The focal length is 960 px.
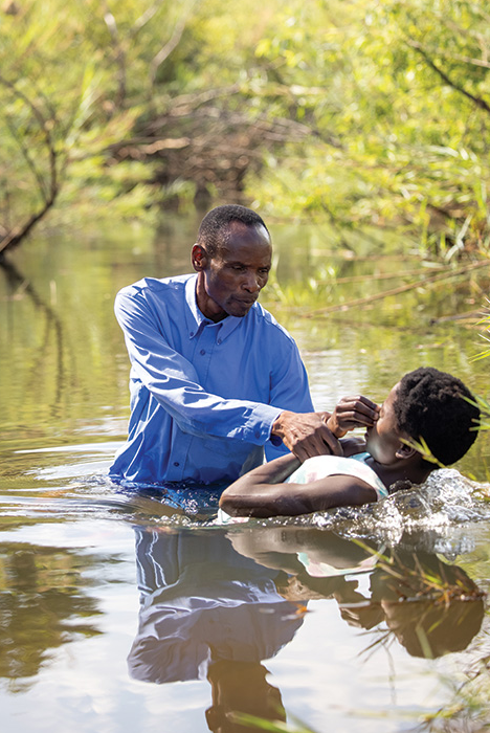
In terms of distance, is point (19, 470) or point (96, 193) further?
point (96, 193)

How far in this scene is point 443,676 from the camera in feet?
7.54

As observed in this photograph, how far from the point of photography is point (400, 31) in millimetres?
7483

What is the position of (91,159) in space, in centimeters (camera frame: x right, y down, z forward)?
(-211, -284, 1323)

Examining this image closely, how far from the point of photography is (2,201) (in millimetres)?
14084

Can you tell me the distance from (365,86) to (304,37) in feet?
2.50

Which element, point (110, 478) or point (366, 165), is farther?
point (366, 165)

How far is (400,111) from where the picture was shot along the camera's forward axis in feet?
33.4

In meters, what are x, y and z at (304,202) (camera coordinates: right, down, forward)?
(0.59, -1.64, 9.63)

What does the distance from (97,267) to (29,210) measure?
163cm

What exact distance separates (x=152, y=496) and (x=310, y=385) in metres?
2.16

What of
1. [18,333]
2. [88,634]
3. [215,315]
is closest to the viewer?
[88,634]

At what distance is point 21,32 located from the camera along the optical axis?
13168 mm

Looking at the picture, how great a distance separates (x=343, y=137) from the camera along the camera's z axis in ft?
33.9

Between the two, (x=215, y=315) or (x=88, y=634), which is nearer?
(x=88, y=634)

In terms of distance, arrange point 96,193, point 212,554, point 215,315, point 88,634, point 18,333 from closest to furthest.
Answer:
point 88,634 < point 212,554 < point 215,315 < point 18,333 < point 96,193

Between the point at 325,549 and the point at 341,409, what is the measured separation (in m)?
0.49

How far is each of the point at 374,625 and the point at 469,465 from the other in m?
1.95

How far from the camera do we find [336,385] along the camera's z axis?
19.6ft

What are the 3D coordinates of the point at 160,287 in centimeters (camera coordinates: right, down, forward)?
(-36, -34, 413)

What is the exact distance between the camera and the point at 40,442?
5056 mm

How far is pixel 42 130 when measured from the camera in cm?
1293

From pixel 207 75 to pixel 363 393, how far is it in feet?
51.7
